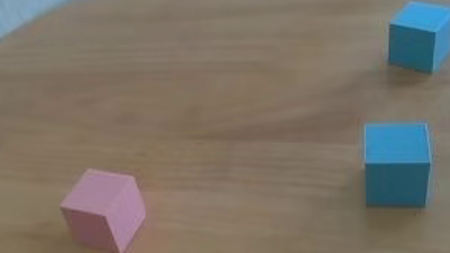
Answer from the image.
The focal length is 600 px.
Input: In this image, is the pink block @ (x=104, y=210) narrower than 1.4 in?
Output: no
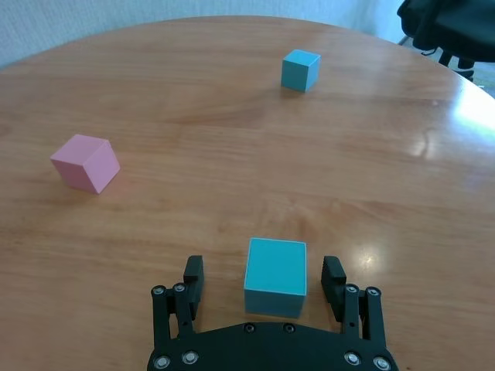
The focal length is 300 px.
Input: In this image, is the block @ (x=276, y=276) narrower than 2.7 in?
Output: yes
